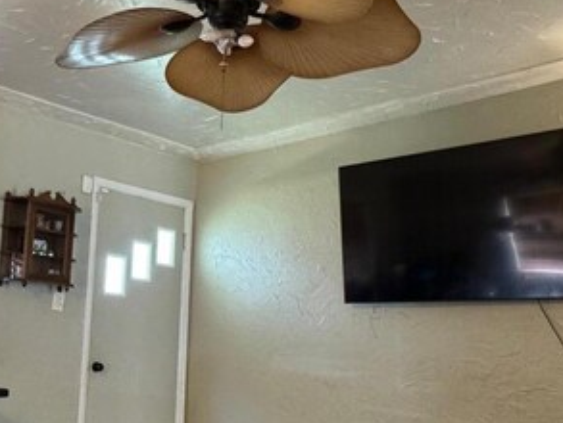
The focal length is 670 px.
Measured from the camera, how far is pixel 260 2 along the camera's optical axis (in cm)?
197

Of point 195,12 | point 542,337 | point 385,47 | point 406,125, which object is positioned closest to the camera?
point 385,47

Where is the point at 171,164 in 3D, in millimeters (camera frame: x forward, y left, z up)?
(5148, 858, 359)

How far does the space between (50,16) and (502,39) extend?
2.15 metres

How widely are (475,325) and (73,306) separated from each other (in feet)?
8.10

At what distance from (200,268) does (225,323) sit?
1.66 ft

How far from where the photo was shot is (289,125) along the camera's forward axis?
4592mm

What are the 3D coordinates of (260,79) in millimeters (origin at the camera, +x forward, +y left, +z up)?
(2477, 85, 475)

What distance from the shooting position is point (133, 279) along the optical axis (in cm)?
472

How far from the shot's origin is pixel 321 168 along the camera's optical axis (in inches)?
180

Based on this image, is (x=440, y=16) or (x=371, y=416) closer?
(x=440, y=16)

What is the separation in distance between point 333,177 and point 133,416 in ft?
7.07

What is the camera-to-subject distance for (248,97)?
2.58m

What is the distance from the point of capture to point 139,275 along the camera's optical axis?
4771 millimetres

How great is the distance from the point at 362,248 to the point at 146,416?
1968mm

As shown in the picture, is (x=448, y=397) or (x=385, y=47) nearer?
(x=385, y=47)

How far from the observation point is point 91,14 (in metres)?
3.09

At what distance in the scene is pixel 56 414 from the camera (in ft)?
13.4

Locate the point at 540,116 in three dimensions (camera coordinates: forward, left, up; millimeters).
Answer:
(3770, -1351, 493)

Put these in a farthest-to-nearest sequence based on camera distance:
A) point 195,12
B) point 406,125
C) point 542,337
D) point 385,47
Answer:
point 406,125 > point 542,337 > point 195,12 > point 385,47

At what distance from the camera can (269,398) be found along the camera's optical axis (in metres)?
4.50

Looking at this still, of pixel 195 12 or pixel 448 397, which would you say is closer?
pixel 195 12

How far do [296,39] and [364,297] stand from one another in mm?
2269
